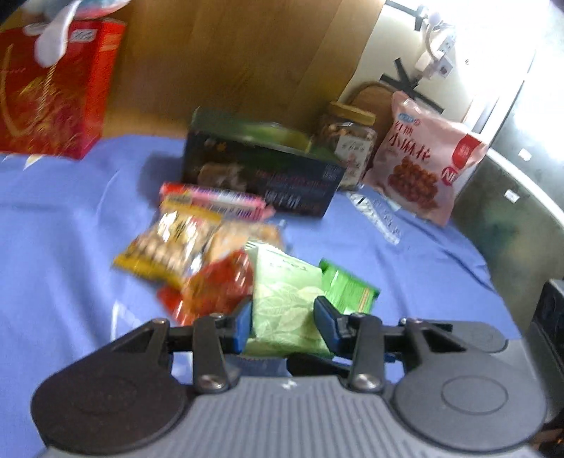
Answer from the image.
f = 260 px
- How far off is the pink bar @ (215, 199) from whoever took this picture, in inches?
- 10.7 in.
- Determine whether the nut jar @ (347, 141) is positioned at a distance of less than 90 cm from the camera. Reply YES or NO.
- YES.
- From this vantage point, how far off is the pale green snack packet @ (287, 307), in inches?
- The depth is 5.9 in.
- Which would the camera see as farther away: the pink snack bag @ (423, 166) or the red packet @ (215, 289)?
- The pink snack bag is the more distant one.
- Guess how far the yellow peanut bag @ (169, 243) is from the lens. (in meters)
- Looks like 0.202 m.
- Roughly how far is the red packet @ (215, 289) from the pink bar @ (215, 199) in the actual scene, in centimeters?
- My estimate is 11.3 cm.
